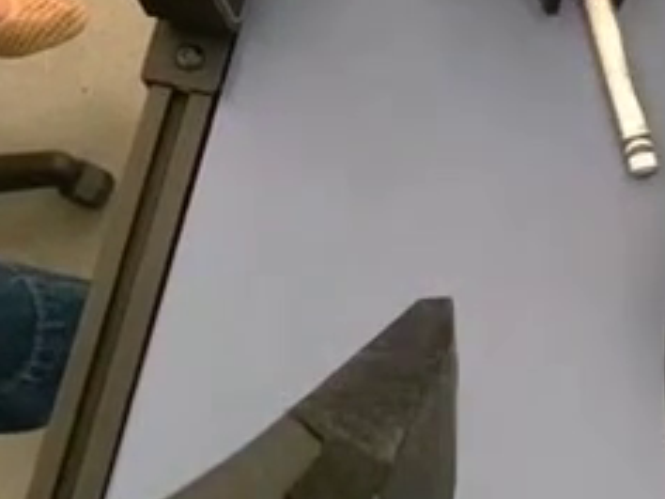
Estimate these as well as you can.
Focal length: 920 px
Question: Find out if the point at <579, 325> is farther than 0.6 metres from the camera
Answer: no

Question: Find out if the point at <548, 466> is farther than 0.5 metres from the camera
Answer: no

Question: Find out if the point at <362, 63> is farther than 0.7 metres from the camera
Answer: no

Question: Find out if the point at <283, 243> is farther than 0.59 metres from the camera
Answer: no

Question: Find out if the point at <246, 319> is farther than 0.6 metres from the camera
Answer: no

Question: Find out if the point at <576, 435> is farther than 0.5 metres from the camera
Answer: no

